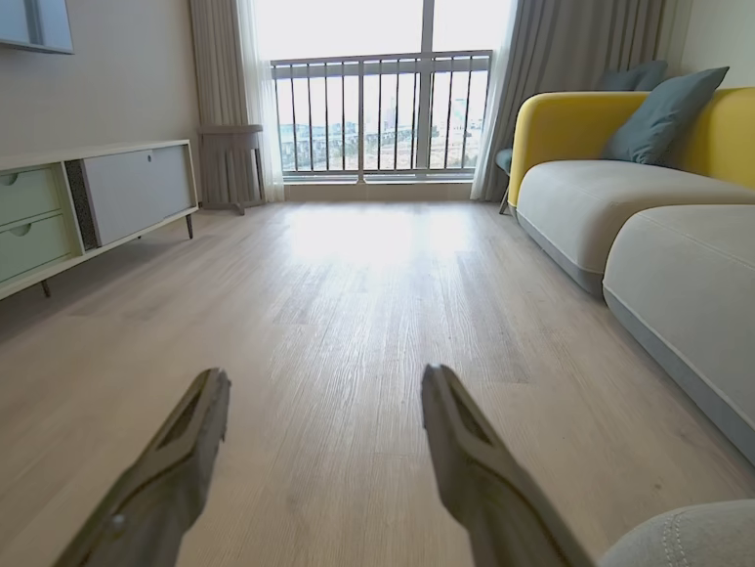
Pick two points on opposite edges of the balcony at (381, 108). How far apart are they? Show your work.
Physical size ≈ 89.1 cm
Endpoints: (381, 55), (383, 180)
Size in pixels = √((383 - 381)² + (180 - 55)²) = 125 px
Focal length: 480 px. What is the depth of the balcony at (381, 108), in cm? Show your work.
Depth = focal length · physical size / size in pixels = 480 · 89.1 / 125 = 342.1 cm
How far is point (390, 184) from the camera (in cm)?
360.3
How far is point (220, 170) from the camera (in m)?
3.403
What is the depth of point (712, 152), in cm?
178.2
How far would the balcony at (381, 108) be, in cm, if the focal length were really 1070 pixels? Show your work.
Depth = focal length · physical size / size in pixels = 1070 · 89.1 / 125 = 762.7 cm
